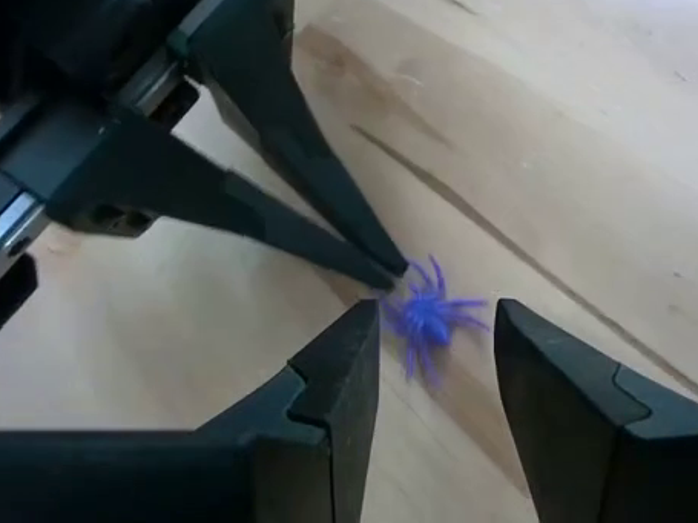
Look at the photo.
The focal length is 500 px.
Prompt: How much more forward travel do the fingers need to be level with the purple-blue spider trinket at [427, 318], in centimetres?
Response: About 3 cm.

